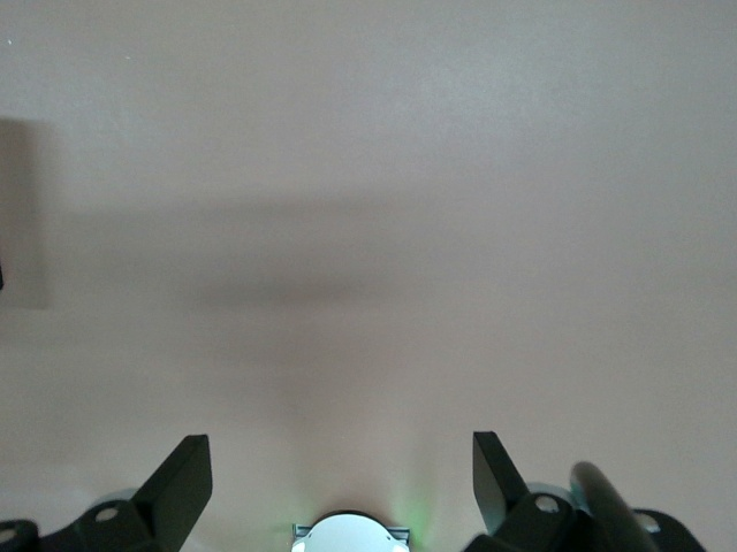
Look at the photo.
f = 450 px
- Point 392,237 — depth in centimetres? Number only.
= 57.3
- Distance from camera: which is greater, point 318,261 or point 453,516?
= point 453,516
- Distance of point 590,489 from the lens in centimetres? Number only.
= 15.1
